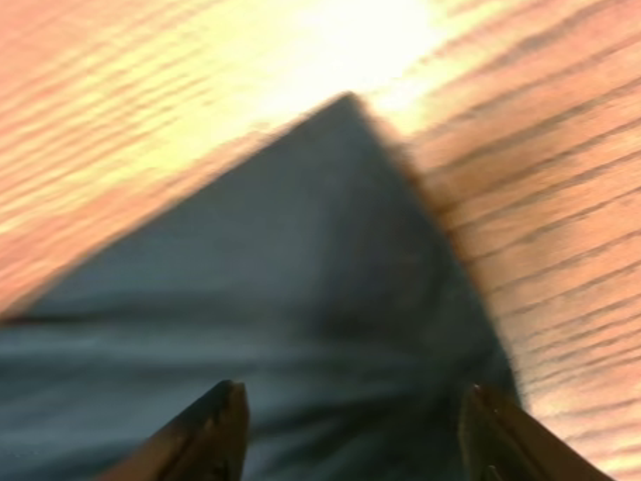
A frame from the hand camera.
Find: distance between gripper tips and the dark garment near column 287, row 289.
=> 0.06 metres
